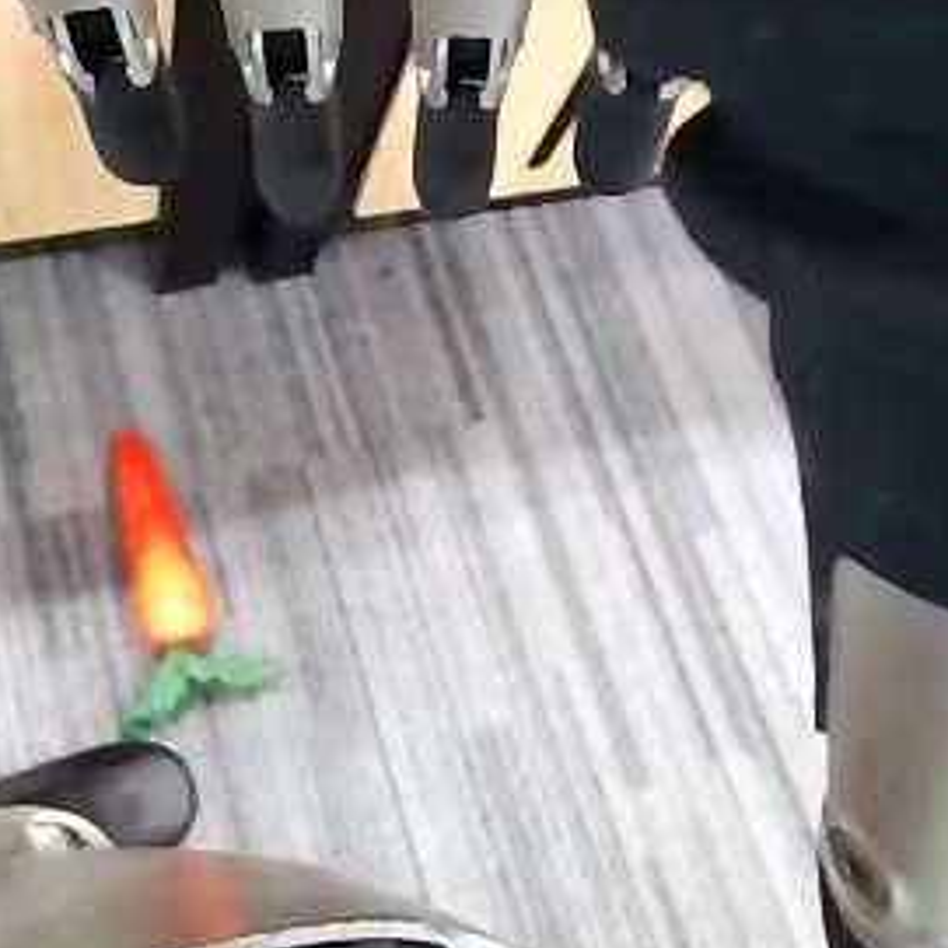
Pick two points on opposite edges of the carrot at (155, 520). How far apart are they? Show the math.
Physical span: about 14.1 cm
Edges: (138, 435), (181, 648)
Span in the image = sqrt((181 - 138)^2 + (648 - 435)^2) = 217 px
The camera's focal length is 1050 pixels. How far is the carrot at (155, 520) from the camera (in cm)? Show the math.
Distance from the camera = focal length * physical span / span in the image = 1050 * 14.1 / 217 = 68.2 cm
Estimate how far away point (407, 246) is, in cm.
76.6
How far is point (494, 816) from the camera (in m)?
0.637
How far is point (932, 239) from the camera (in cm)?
6.1
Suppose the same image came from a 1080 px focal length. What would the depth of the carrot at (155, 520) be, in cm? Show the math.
Distance from the camera = focal length * physical span / span in the image = 1080 * 14.1 / 217 = 70.2 cm
